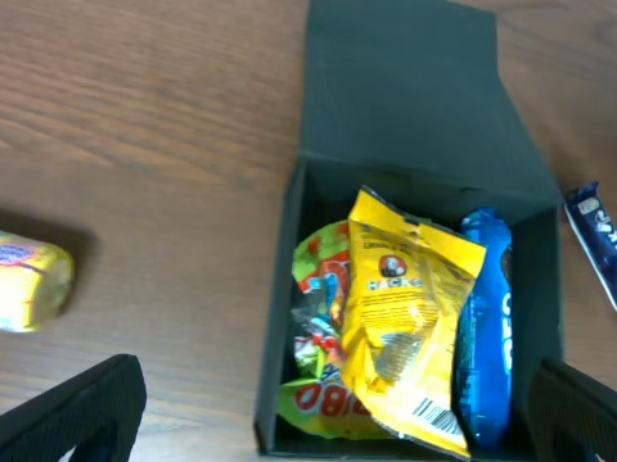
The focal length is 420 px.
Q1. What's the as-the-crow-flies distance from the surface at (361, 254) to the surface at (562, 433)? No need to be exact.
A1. 20 centimeters

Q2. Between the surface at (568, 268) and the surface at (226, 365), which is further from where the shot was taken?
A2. the surface at (568, 268)

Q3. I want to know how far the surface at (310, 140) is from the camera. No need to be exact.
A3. 28 centimeters

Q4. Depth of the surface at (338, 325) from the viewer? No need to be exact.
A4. 29 centimeters

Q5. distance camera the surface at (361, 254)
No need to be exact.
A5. 27 centimeters

